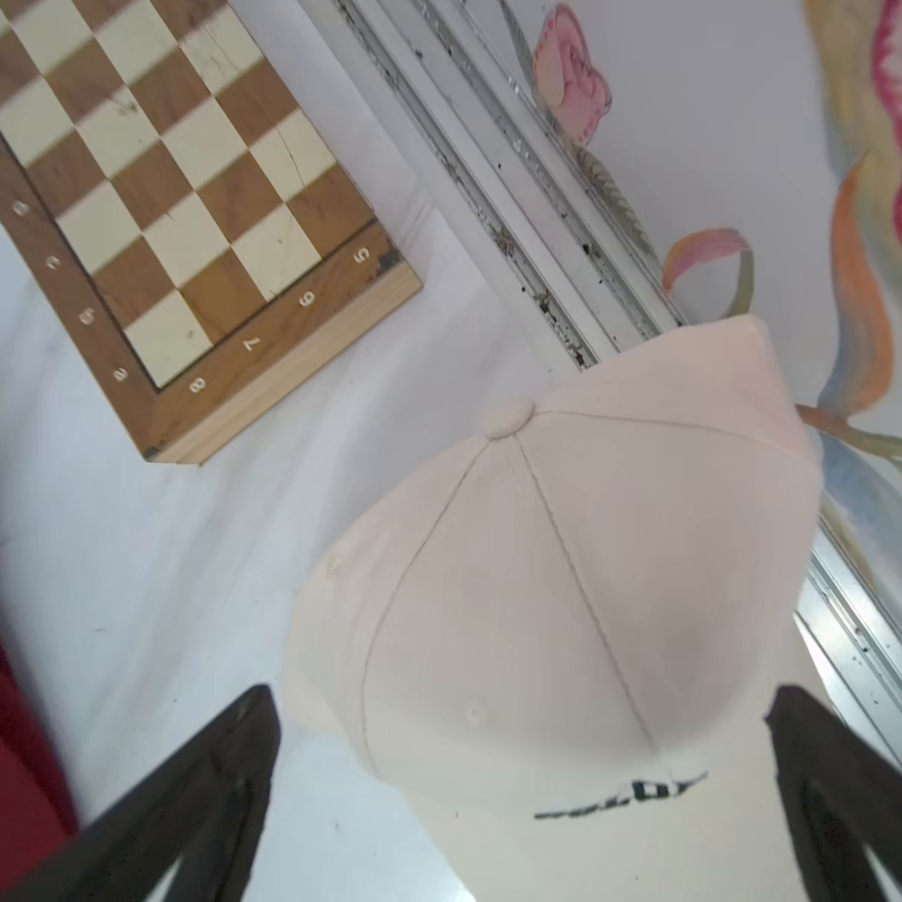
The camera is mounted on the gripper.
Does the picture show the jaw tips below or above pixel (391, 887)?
above
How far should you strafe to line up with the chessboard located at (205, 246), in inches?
4.8 in to the left
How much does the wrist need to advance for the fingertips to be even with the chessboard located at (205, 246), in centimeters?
roughly 13.8 cm
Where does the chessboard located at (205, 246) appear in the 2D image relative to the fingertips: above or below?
above
